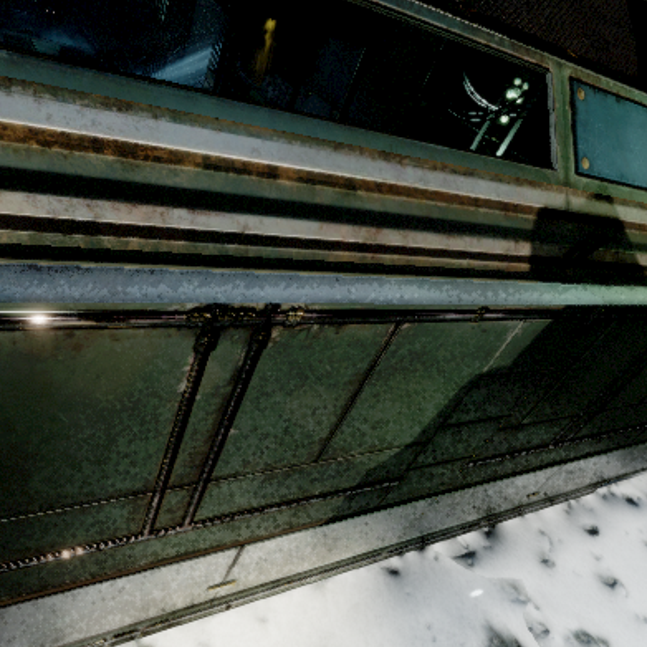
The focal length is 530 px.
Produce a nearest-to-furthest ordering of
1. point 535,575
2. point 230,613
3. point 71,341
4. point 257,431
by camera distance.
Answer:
point 71,341 < point 257,431 < point 230,613 < point 535,575

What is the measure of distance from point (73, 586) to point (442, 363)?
7.47ft

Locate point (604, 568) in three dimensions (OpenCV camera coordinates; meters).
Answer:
(3.03, 2.71, 6.00)

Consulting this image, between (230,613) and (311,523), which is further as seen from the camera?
(230,613)

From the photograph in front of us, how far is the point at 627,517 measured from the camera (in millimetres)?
6930

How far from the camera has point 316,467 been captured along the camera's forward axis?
9.69ft

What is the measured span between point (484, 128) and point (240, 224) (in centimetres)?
654

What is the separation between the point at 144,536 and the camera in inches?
99.6

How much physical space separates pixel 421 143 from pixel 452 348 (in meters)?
1.02

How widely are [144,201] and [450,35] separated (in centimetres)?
200

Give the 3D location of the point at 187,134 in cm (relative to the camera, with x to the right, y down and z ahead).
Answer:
(-52, -69, 202)

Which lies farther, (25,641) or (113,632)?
(113,632)

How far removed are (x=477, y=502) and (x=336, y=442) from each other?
262 centimetres

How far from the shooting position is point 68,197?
5.63ft

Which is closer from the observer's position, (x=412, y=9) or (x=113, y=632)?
(x=412, y=9)

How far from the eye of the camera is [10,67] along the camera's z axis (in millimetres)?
1660

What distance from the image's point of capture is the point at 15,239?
5.23 feet

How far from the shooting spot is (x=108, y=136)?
183 centimetres

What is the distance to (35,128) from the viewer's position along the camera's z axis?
5.51ft

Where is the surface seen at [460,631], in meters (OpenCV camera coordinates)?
(1.19, 2.71, 4.56)

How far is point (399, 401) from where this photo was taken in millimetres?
2915

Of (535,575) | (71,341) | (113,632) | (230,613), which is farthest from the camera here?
(535,575)

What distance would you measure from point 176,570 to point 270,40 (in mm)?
12340
